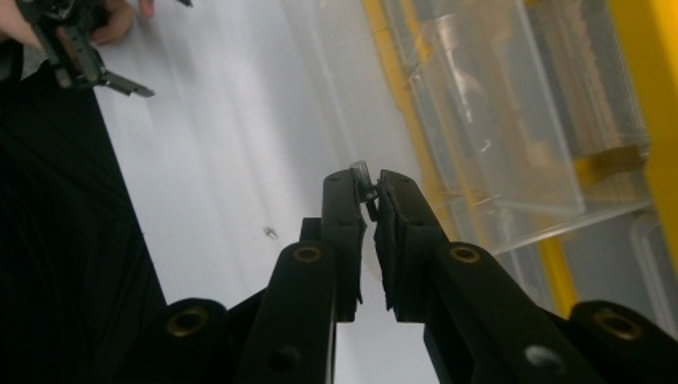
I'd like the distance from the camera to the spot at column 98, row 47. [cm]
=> 40.0 cm
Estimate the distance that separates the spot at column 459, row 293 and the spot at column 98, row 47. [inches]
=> 19.2 in
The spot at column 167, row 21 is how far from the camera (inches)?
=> 15.8 in
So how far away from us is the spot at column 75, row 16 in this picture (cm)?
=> 30.0 cm
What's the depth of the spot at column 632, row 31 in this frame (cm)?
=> 11.6 cm
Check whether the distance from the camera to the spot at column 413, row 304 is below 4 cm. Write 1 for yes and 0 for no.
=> 0
